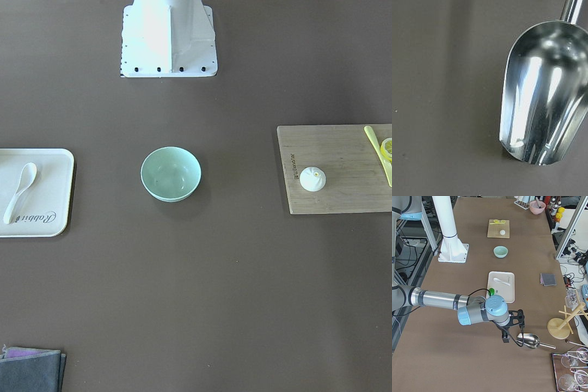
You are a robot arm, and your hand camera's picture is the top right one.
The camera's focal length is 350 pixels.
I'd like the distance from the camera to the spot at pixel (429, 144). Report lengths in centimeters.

38.7 centimeters

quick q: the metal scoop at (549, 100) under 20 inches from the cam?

yes

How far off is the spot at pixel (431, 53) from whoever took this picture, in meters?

0.418 meters

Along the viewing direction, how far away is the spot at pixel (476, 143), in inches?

14.9 inches

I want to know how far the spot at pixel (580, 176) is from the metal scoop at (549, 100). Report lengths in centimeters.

8.7 centimeters

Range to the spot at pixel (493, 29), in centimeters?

41.5 centimeters

